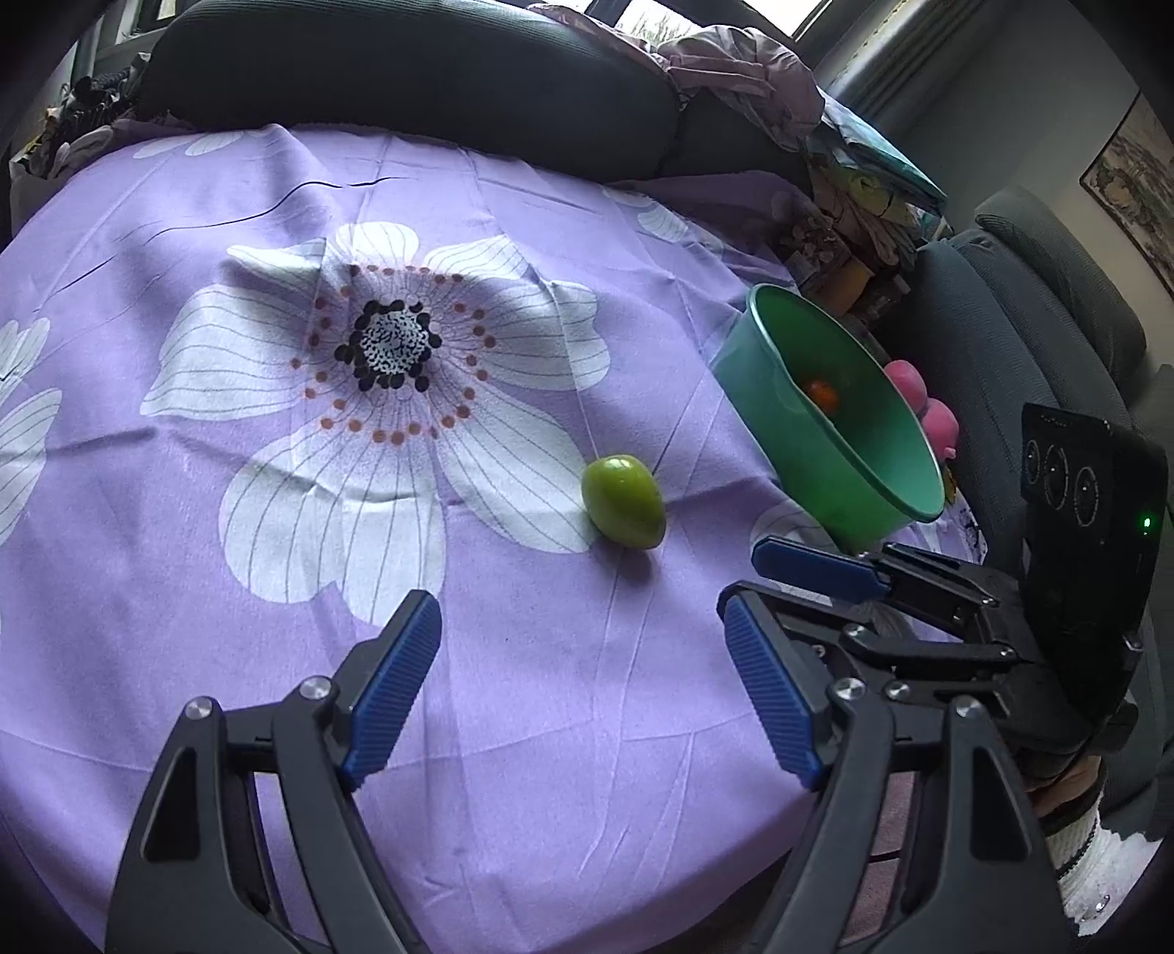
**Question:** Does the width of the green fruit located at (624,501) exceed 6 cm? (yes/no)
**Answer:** no

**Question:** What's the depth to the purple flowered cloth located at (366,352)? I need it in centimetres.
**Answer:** about 18 cm

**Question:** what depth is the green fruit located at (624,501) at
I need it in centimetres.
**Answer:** about 19 cm

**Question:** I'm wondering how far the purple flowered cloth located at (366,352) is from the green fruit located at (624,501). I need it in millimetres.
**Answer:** about 134 mm

